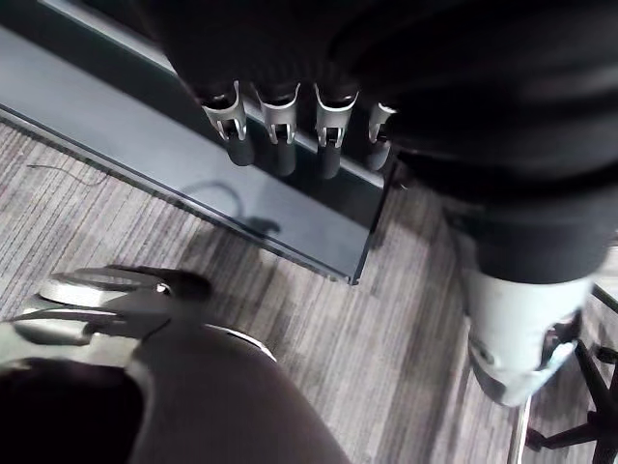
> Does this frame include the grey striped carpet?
yep
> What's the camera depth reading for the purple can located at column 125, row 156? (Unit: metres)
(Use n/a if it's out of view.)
n/a
